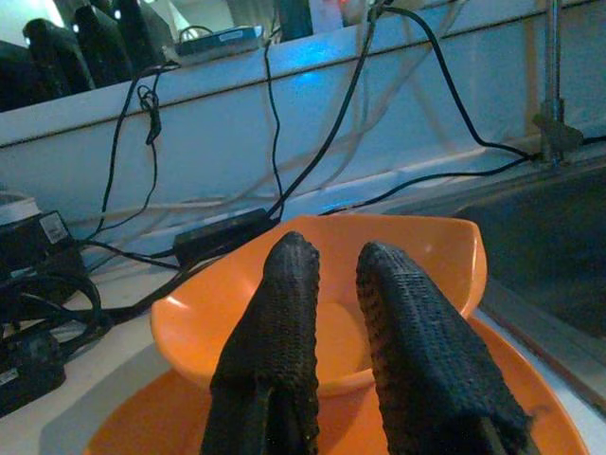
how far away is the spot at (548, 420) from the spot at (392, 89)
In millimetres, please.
451 mm
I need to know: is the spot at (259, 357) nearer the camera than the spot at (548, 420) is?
yes
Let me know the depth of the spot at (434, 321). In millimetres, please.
65 mm
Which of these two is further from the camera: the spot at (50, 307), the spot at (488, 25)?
the spot at (488, 25)
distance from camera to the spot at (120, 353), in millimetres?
337 mm
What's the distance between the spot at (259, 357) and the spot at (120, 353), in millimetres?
331 mm
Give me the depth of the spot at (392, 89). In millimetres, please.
523 mm
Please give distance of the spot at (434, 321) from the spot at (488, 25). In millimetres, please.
560 mm
